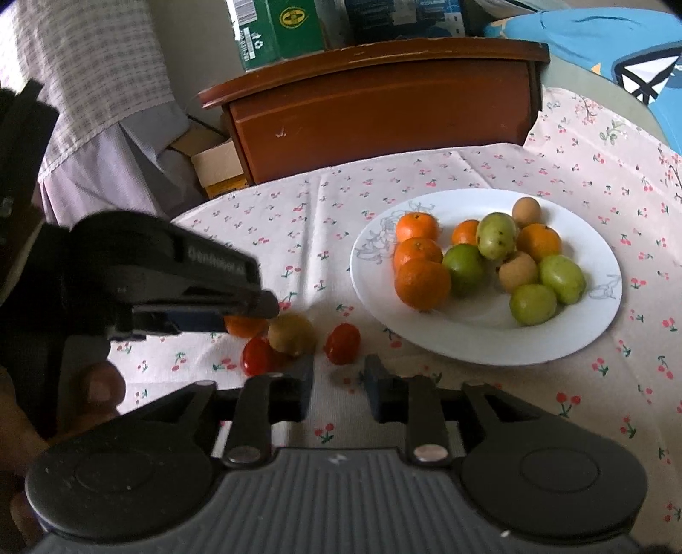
Which side of the white plate at <477, 330> do I nudge, left or right, so it ends up farther from the middle of the image? left
With the camera held level facing south, which way from centre lies the white plate at <477, 330>, east or west? west
